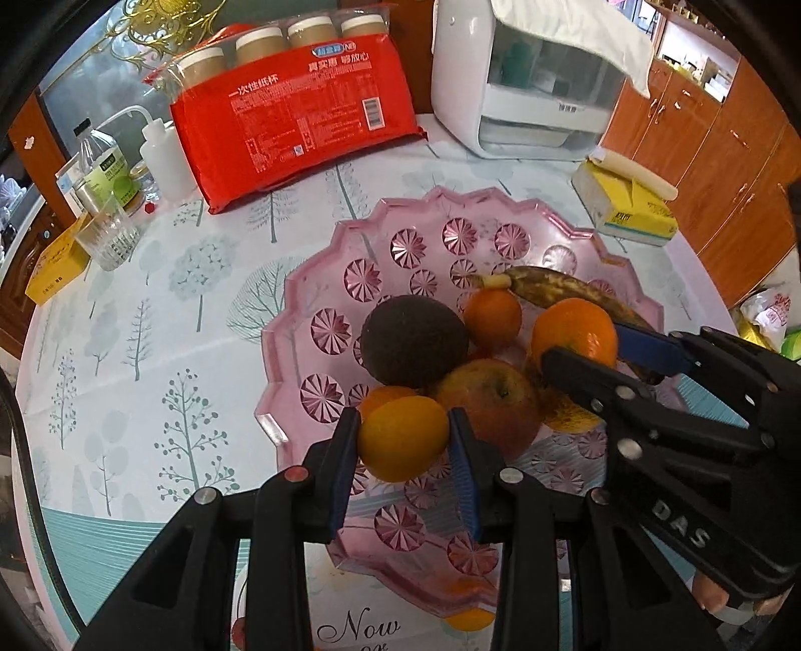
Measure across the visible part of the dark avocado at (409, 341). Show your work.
Actual size ≈ 6.6 cm
Endpoints: (361, 332), (468, 353)
Size in the image = √((468 − 361)² + (353 − 332)²) = 109 px
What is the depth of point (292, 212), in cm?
30.1
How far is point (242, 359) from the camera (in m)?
0.226
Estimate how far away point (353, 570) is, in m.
0.108
